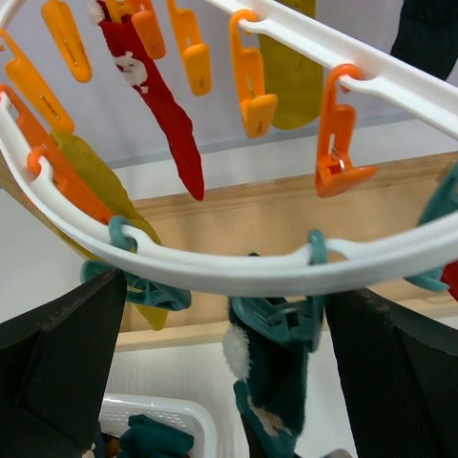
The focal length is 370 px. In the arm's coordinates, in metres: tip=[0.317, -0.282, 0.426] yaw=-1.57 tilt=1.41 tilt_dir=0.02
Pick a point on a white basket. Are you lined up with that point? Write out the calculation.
White basket: pixel (186, 415)
Where the gripper would land if lowered vertically: (264, 398)
Error right in the image ≈ -0.085 m
Error up in the image ≈ -0.027 m
Image right, in the arm's axes = (cos(yaw), sin(yaw)) = (cos(-1.57), sin(-1.57)) = (0.001, -1.000)
Image up, in the arm's axes = (-sin(yaw), cos(yaw)) = (1.000, 0.001)
Move = error right * image right + error up * image up = -0.085 * (0.001, -1.000) + (-0.027) * (1.000, 0.001) = (-0.027, 0.085) m
New position = tip + move = (0.317, -0.282) + (-0.027, 0.085) = (0.290, -0.197) m
Distance to move = sqrt((-0.027)^2 + 0.085^2) = 0.089 m
Lined up (within 0.02 m)? 0.089 >= 0.02, so no
